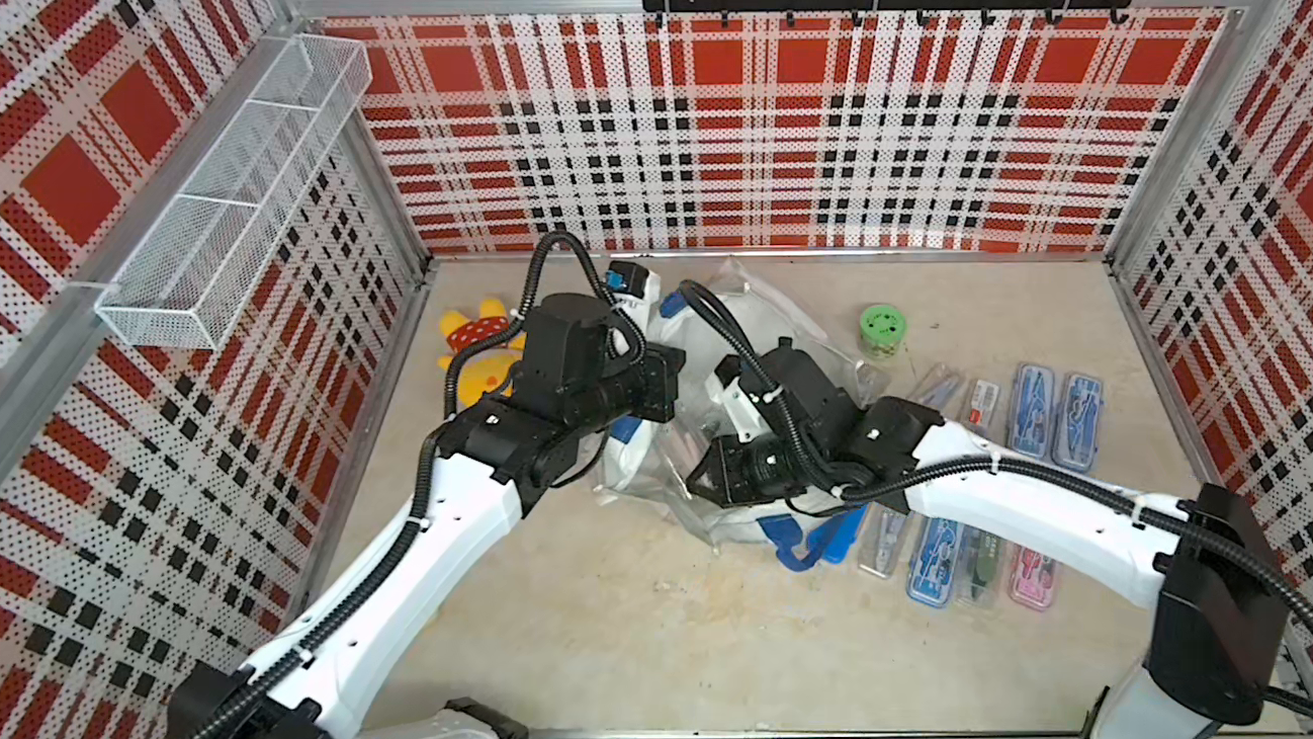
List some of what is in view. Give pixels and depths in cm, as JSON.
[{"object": "white wire mesh basket", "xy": [185, 281], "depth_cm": 69.5}]
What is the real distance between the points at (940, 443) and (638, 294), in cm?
29.6
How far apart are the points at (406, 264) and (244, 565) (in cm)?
54.1
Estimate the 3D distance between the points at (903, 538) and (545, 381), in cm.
53.4
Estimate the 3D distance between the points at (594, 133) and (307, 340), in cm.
48.3
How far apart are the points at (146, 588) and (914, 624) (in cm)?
79.0
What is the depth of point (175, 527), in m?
0.743
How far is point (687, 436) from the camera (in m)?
0.800
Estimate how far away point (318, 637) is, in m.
0.428
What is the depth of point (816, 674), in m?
0.829
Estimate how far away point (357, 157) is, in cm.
106.6
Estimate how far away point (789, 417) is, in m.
0.601
